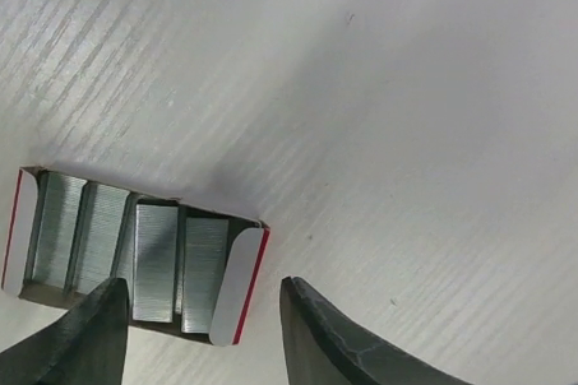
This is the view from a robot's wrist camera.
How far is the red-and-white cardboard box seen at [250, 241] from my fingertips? The fingertips are 2 cm from the red-and-white cardboard box seen at [250, 241].
